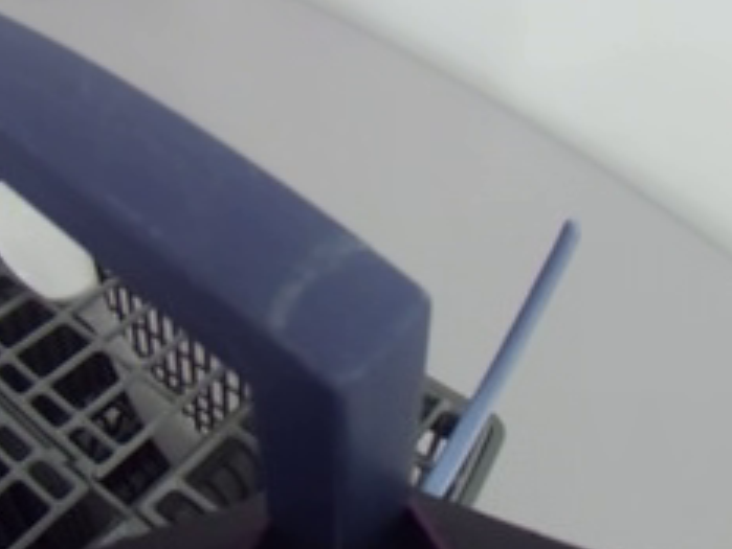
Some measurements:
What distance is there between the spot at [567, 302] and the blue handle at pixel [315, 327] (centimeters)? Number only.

34.8

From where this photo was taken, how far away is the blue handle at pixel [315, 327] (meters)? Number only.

0.061

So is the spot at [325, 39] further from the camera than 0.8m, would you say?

no

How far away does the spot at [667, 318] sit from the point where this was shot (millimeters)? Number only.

390

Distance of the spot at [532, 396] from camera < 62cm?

yes

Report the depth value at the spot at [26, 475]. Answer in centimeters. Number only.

14.3

